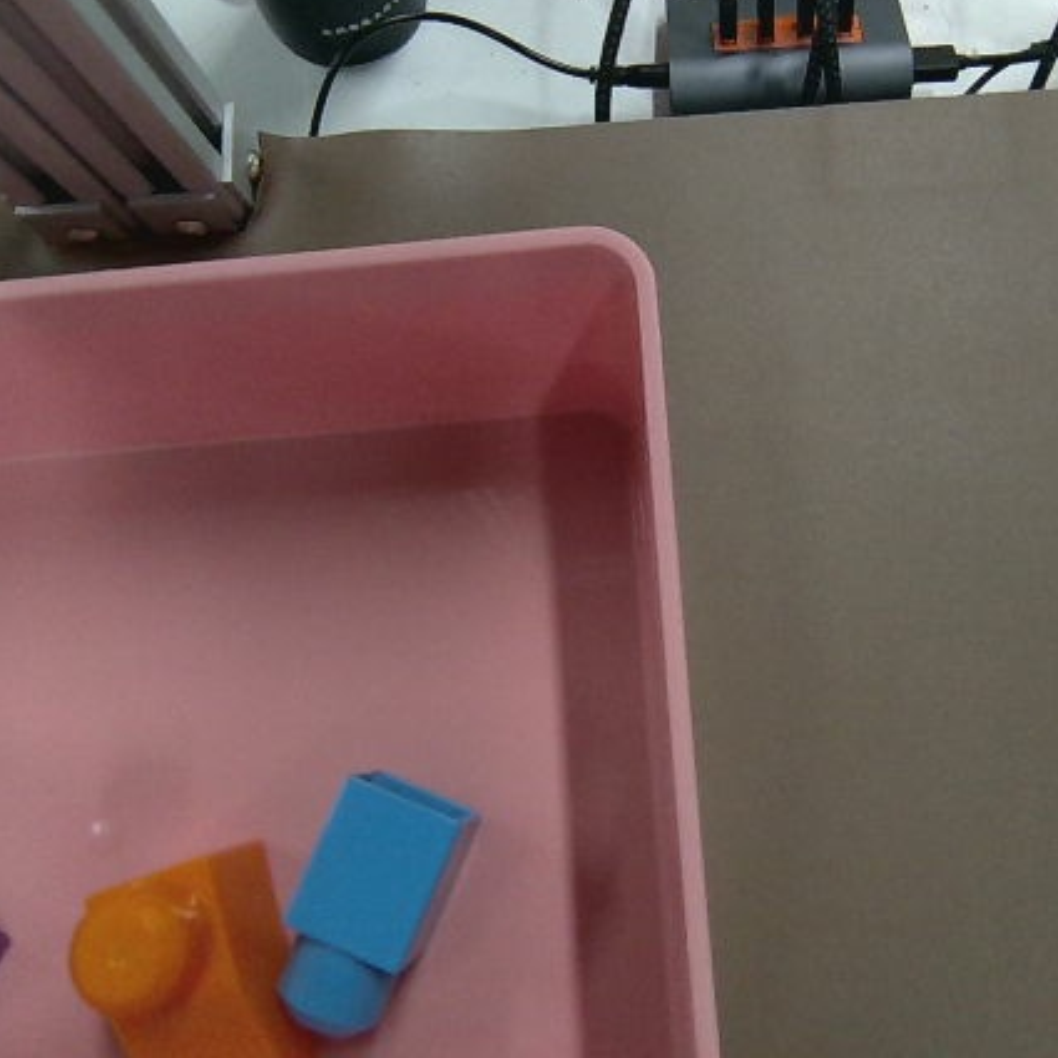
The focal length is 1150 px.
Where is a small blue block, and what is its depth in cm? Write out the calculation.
Location: (389, 852)
Opposite edges: (304, 881), (427, 935)
Size in pixels = √((427 - 304)² + (935 - 881)²) = 134 px
Real size ≈ 3.2 cm
Depth = focal length × real size / size in pixels = 1150 × 3.2 / 134 = 27.5 cm
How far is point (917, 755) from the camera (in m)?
0.311
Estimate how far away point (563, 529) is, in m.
0.330
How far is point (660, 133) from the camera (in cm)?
36.2
